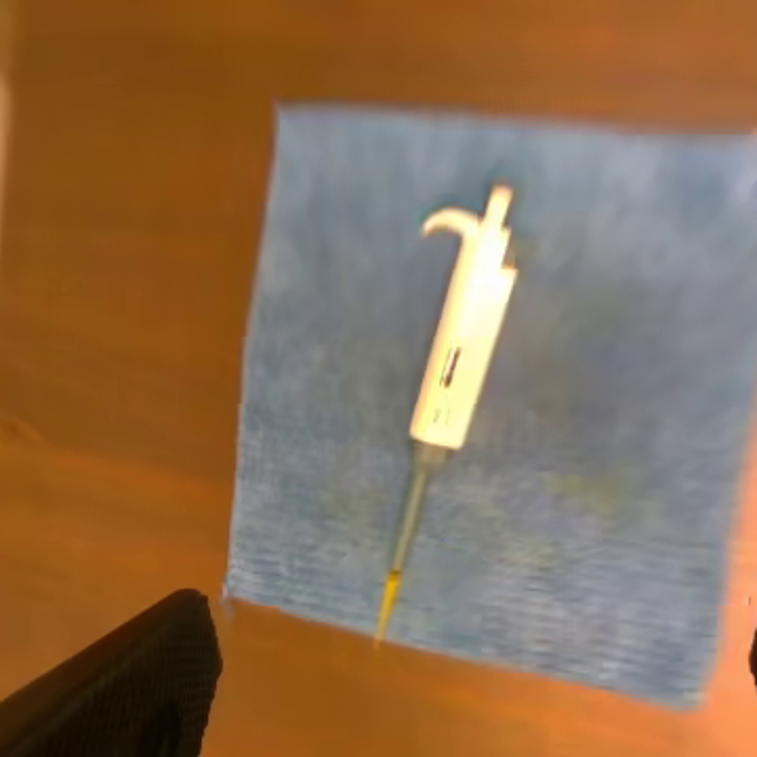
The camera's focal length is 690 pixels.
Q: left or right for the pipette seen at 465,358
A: To bring the tool in line with the pipette seen at 465,358, nudge it left.
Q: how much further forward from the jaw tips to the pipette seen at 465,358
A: In the gripper's forward direction, the gap from the tips to the pipette seen at 465,358 measures 266 mm.
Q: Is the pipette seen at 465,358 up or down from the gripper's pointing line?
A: In the gripper's frame, the vertical direction toward the pipette seen at 465,358 is down.
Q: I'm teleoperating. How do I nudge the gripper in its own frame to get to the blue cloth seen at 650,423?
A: In the end effector's own frame, reaching the blue cloth seen at 650,423 takes a move of 83 mm to the right, 113 mm down and 258 mm forward.
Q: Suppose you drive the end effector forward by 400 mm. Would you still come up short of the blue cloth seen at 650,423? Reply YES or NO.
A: NO.
